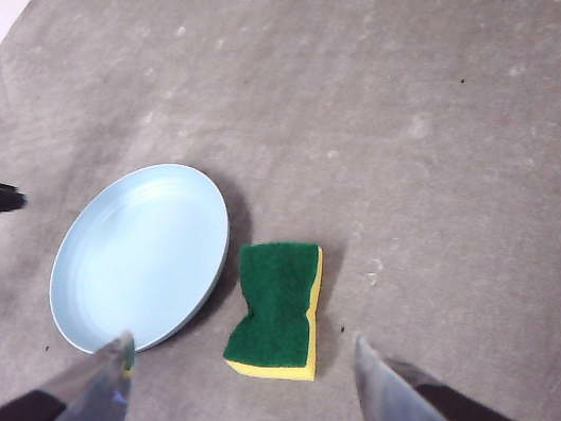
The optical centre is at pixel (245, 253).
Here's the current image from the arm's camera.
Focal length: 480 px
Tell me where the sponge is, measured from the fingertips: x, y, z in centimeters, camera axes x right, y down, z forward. (1.9, 4.0, 21.3)
